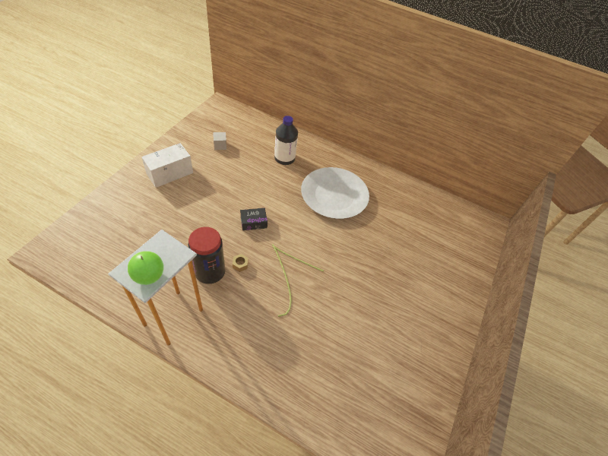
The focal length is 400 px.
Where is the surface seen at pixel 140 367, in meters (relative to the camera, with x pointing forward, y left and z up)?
(1.603, 0.652, -0.557)

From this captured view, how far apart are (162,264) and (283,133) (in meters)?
0.635

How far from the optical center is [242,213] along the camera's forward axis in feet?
3.701

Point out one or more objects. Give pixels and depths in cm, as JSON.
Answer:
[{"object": "box", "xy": [167, 165], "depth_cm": 116.0}, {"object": "bottle", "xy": [286, 142], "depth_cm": 123.0}, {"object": "jar", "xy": [207, 254], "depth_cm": 91.8}]

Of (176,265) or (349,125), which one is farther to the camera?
(349,125)

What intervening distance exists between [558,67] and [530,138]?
0.194 meters

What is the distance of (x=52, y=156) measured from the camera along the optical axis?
7.323 feet

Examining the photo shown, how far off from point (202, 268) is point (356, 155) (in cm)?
68.2

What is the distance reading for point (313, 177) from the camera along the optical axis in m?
1.264

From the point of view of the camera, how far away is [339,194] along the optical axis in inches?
49.10

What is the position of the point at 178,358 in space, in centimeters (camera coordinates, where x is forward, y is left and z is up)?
(90.2, 28.1, -29.3)

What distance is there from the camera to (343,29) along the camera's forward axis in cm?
110.2

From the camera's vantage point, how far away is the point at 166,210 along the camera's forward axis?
1148 millimetres

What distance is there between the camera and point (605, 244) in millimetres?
2248

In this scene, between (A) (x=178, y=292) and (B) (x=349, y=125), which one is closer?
(A) (x=178, y=292)

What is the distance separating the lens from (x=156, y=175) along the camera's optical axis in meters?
1.164

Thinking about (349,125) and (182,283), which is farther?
(349,125)

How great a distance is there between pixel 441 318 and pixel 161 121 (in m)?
2.126
